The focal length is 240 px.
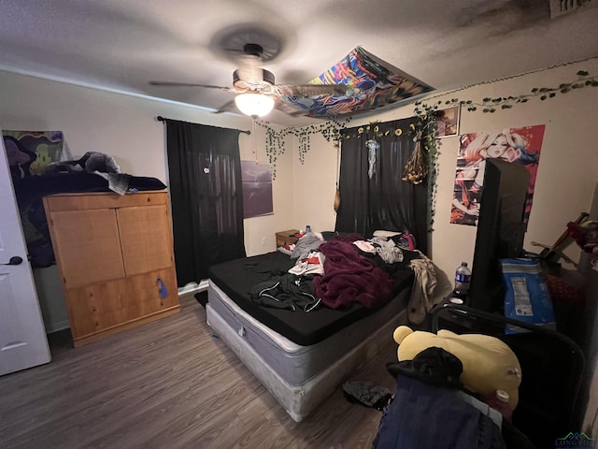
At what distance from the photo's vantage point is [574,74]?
72.8 inches

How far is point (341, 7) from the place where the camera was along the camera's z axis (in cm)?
129

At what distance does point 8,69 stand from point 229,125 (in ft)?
6.62

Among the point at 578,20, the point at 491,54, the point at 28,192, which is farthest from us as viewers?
the point at 28,192

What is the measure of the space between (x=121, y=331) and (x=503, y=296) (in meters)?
3.17

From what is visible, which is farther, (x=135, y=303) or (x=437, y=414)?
(x=135, y=303)

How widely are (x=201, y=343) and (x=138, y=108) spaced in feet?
8.58

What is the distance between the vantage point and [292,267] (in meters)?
2.34

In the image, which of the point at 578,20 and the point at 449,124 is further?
the point at 449,124

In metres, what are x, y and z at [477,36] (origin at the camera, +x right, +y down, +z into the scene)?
(1.14, -1.20, 1.53)

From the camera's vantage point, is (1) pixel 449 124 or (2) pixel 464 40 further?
(1) pixel 449 124

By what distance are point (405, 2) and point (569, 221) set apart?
6.99 ft

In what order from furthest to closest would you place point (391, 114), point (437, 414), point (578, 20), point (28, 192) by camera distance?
point (391, 114) → point (28, 192) → point (578, 20) → point (437, 414)

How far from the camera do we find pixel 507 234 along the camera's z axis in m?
1.34

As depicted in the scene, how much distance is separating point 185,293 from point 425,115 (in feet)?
11.9

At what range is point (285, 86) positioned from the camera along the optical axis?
5.61 feet

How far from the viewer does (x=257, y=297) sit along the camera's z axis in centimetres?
184

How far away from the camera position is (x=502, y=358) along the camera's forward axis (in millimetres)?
807

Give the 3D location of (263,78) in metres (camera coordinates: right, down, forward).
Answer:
(-0.27, -1.11, 1.82)

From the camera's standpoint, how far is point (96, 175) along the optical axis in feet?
7.18

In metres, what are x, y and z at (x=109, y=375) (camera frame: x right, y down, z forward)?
(-1.48, 1.18, 1.86)

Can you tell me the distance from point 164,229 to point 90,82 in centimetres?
155

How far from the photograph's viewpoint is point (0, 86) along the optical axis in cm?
203
